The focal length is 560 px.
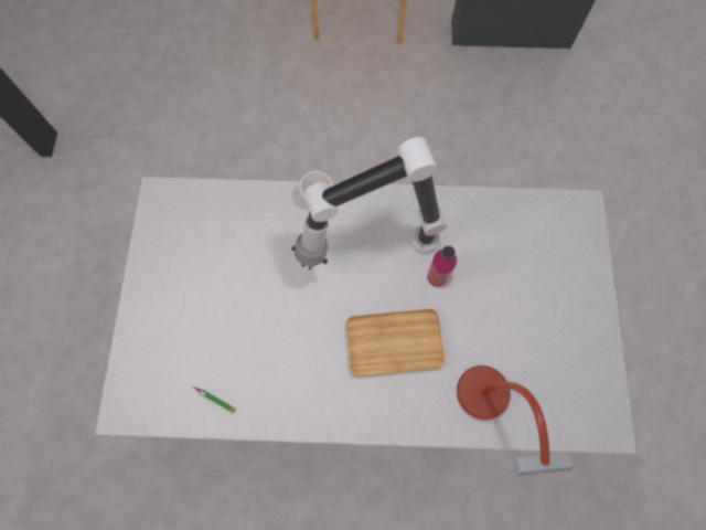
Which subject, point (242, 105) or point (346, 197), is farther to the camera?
point (242, 105)

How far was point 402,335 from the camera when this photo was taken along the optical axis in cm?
137.3

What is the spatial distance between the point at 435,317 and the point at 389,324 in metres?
0.113

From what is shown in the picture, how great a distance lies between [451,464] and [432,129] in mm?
1356

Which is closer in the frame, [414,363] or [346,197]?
[346,197]

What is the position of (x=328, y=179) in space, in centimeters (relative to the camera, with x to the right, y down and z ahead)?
(-6.3, -21.7, 142.9)

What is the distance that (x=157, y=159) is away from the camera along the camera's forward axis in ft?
7.786

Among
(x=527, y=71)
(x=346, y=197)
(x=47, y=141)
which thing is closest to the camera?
(x=346, y=197)

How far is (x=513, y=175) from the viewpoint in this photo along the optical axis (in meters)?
2.345

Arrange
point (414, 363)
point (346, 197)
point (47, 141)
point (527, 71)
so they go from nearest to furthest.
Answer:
point (346, 197) → point (414, 363) → point (47, 141) → point (527, 71)

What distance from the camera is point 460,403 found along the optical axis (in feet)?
4.287

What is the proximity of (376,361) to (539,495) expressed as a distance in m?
0.987

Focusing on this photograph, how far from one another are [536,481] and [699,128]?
5.439 ft

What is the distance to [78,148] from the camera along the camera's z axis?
239.2cm

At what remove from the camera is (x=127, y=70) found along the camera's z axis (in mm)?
2530

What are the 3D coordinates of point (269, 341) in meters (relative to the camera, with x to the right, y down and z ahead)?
(-0.203, 0.187, 1.372)

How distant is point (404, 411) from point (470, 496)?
0.806 metres

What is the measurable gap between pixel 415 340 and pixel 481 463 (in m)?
0.832

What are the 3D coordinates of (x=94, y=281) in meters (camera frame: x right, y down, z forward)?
(-1.007, 0.062, 2.190)

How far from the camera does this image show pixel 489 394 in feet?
4.297

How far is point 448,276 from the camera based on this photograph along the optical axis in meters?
1.351

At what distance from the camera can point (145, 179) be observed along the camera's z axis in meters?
1.524

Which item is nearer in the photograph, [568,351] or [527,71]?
[568,351]
